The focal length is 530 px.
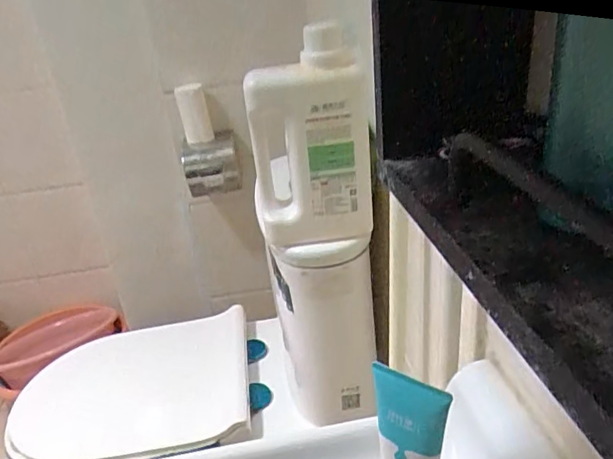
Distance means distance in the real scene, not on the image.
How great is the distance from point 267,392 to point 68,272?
3.378ft

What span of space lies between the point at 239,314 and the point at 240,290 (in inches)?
15.60

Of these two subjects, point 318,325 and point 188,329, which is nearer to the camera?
point 318,325

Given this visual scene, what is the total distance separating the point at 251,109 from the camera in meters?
0.71

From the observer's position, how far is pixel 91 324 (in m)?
1.76

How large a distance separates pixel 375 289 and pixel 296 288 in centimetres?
14.8

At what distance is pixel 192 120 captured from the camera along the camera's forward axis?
1.32m

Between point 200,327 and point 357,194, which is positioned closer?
point 357,194

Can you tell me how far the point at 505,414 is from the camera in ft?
1.51

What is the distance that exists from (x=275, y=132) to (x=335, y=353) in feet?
1.29

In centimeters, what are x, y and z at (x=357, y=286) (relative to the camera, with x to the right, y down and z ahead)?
(7.5, 8.5, 78.5)

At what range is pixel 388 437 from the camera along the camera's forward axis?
0.40 m

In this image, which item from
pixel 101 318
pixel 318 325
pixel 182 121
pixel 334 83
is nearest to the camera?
pixel 334 83

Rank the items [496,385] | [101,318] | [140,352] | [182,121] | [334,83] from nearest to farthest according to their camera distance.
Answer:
1. [496,385]
2. [334,83]
3. [140,352]
4. [182,121]
5. [101,318]

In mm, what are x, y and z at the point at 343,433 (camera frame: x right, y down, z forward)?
(35, 188, 490)

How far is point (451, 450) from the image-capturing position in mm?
483

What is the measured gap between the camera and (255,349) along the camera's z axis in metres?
1.17

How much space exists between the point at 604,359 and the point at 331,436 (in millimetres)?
355

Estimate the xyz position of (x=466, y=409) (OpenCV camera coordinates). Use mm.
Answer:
(146, 165, 487)

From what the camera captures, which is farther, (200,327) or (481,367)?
(200,327)

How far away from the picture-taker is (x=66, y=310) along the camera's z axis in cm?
179.4

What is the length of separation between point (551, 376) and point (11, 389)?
1714mm

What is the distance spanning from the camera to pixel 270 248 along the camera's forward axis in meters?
0.78
